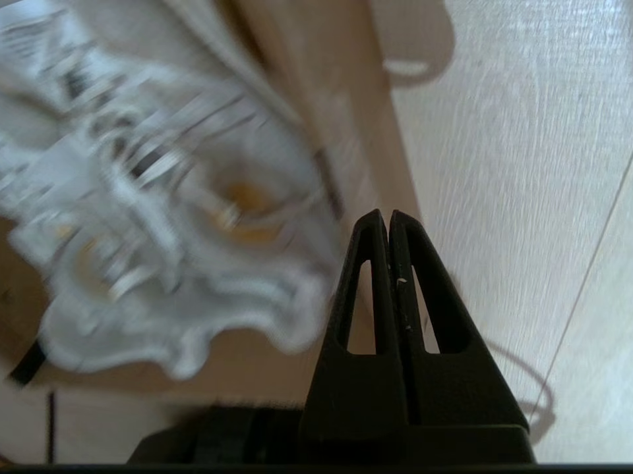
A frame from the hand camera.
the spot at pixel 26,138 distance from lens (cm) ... 23.6
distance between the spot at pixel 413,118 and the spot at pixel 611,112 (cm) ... 10.6
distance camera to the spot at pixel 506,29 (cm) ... 20.2
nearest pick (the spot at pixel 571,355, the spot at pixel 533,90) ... spot at pixel 533,90
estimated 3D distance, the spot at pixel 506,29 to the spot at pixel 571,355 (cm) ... 28.8
